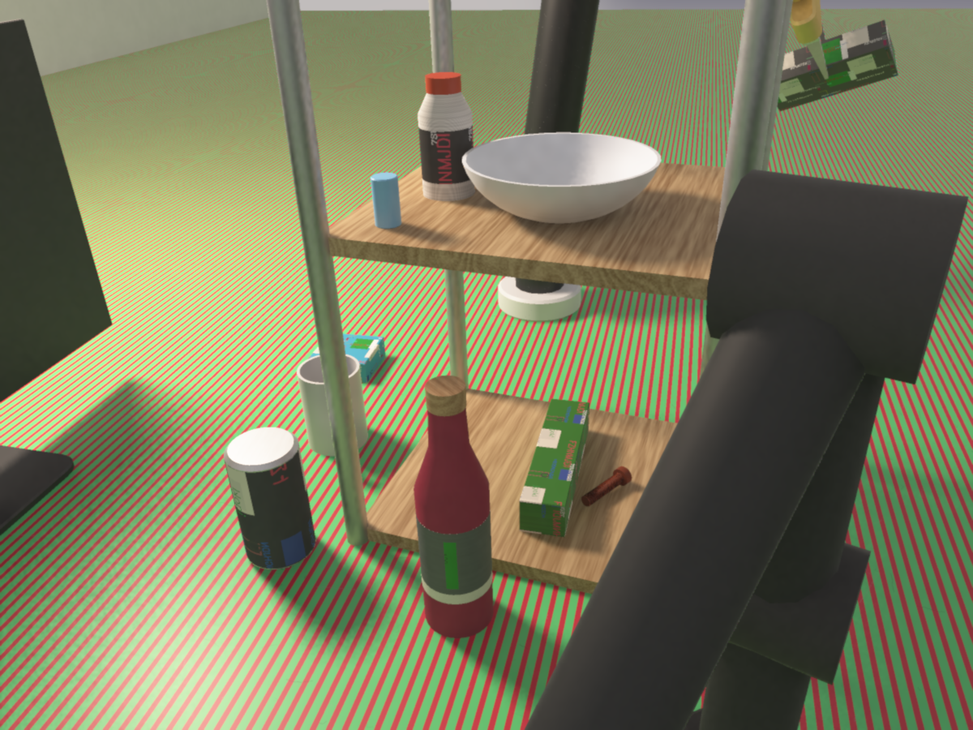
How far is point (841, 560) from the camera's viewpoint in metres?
0.419

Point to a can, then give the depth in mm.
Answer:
(271, 497), 705 mm

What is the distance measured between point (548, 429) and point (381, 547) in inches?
8.37

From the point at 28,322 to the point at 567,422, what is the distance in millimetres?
622

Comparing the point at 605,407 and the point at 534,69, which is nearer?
the point at 605,407

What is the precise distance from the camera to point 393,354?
110.9cm

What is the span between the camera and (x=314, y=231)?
0.617 meters

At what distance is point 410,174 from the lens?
30.32 inches

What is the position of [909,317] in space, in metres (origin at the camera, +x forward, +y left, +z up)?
(0.286, -0.151, 0.017)

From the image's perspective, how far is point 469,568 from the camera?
638 mm

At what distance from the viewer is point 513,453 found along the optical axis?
87.5 cm

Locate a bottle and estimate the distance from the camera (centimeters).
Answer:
[453, 518], 60.9 centimeters

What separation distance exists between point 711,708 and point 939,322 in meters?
0.876

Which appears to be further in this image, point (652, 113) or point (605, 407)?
point (652, 113)

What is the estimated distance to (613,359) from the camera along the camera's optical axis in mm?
1080

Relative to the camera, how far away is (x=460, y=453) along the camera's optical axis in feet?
1.966

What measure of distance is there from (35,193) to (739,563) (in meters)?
0.892

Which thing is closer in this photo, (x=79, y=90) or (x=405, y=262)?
(x=405, y=262)

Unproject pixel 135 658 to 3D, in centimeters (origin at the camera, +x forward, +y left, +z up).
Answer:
(66.5, 29.2, -24.4)
